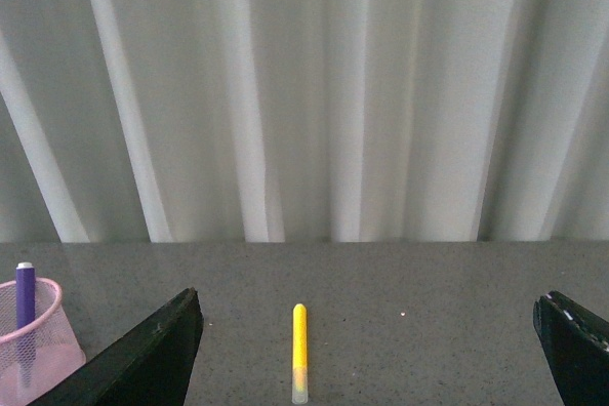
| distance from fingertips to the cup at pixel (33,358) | 399 mm |
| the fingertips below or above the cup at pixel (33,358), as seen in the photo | above |
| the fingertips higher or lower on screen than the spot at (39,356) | higher |
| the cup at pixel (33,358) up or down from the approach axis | down |
